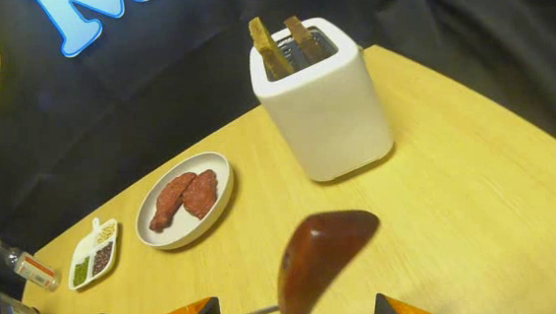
**Range to pixel (106, 120)?**
roughly 68.4 centimetres

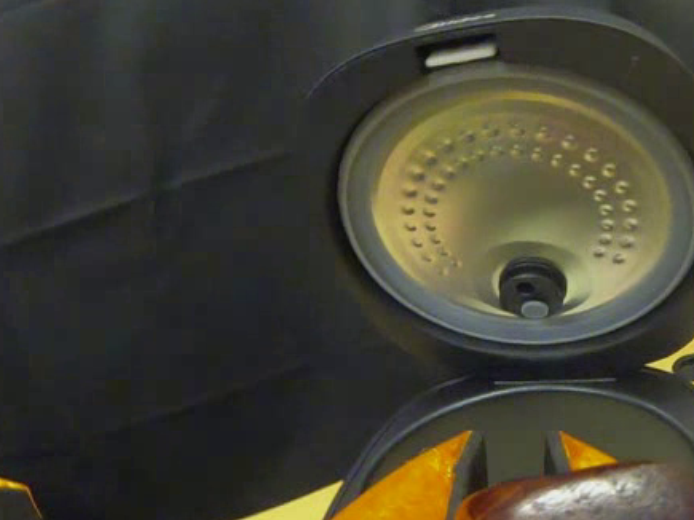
**Range to pixel (551, 157)?**
roughly 22.1 centimetres

